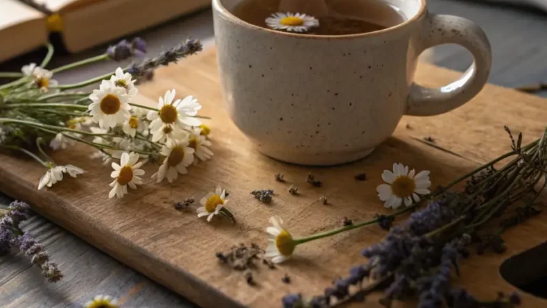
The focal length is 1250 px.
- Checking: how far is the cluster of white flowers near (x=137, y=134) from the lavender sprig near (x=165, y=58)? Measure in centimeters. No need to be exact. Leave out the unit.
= 4
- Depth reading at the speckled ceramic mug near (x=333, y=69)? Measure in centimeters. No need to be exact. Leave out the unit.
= 53
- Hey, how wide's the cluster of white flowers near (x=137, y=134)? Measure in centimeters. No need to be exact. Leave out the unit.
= 7
